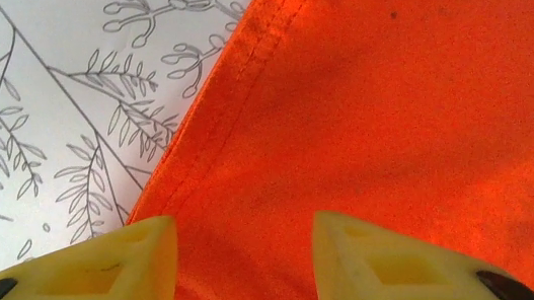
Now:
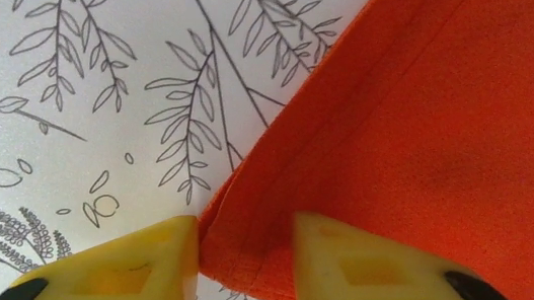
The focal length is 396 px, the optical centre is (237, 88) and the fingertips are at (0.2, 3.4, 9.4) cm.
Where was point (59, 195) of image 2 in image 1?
out of view
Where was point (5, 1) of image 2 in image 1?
out of view
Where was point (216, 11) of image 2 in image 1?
[98, 121]
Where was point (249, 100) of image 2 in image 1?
[127, 174]
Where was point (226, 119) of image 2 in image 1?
[113, 188]
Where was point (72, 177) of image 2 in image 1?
[3, 250]
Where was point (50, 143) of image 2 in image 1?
out of view
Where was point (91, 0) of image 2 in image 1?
[12, 126]
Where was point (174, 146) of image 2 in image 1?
[79, 213]
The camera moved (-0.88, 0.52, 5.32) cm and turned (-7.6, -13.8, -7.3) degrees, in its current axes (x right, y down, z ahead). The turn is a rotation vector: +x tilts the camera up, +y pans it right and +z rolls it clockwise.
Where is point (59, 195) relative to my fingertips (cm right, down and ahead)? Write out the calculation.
Same point in image 1: out of view, so can't triangulate
Depth ≈ 9.0 cm
Right of the camera = (x - centre x) * depth / focal length = (59 - 237) * 9.0 / 396 = -4.0 cm
Down from the camera = (y - centre y) * depth / focal length = (195 - 88) * 9.0 / 396 = 2.4 cm
From the fingertips = (right, down, depth) - fingertips = (-4.0, 2.4, 9.0) - (0.2, 3.4, 9.4) = (-4.2, -1.0, -0.4) cm
Would the fingertips close on that exact spot? maybe
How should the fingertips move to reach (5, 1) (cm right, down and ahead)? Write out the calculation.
Same point in image 1: out of view, so can't triangulate
Depth ≈ 7.4 cm
Right of the camera = (x - centre x) * depth / focal length = (5 - 237) * 7.4 / 396 = -4.3 cm
Down from the camera = (y - centre y) * depth / focal length = (1 - 88) * 7.4 / 396 = -1.6 cm
From the fingertips = (right, down, depth) - fingertips = (-4.3, -1.6, 7.4) - (0.2, 3.4, 9.4) = (-4.5, -5.0, -2.0) cm
Would the fingertips close on that exact spot? no
